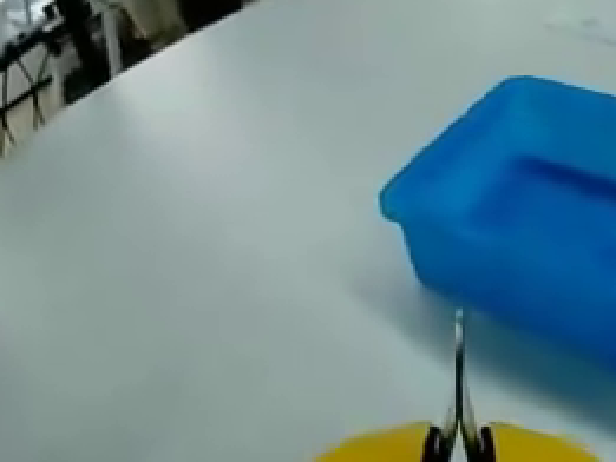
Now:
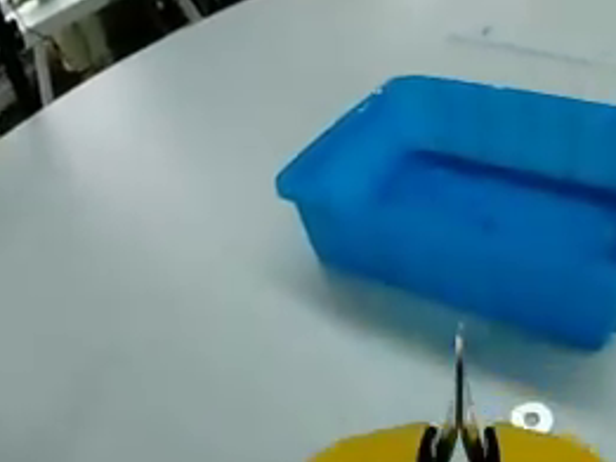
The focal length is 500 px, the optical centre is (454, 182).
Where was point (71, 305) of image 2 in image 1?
[136, 308]
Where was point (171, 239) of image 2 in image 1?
[249, 241]
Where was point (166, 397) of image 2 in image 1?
[242, 426]
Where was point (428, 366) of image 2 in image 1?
[540, 414]
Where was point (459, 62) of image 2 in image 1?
[563, 57]
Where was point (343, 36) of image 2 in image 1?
[435, 19]
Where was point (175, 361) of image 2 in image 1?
[254, 386]
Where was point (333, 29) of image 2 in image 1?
[424, 11]
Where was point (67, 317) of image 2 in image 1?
[130, 321]
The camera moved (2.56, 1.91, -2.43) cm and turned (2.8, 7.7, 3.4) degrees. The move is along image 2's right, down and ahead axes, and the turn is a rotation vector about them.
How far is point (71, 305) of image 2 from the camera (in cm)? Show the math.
Same point in image 1: (136, 308)
Lens distortion: too large to triangulate
Depth by eye ≈ 22.9 cm
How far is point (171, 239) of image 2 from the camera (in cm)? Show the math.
Same point in image 1: (249, 241)
Lens distortion: too large to triangulate
Depth by eye ≈ 27.3 cm
